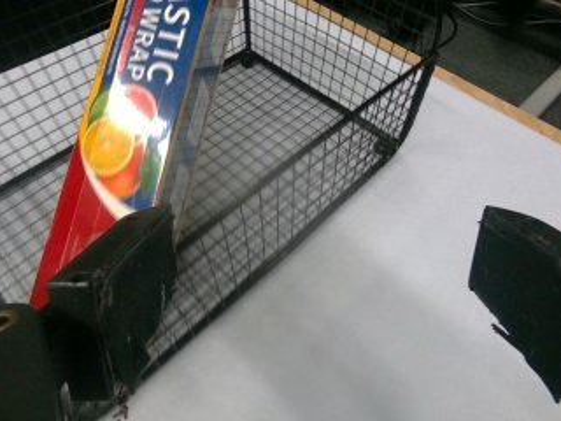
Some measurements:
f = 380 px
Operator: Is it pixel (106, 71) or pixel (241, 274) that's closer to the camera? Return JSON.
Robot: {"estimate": "pixel (106, 71)"}
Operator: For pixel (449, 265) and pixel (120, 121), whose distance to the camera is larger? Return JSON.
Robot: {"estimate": "pixel (449, 265)"}
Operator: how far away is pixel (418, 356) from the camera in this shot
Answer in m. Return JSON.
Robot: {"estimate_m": 0.24}
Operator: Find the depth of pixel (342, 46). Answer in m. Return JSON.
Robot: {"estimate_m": 0.43}
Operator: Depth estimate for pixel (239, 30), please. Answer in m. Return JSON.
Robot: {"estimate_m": 0.44}
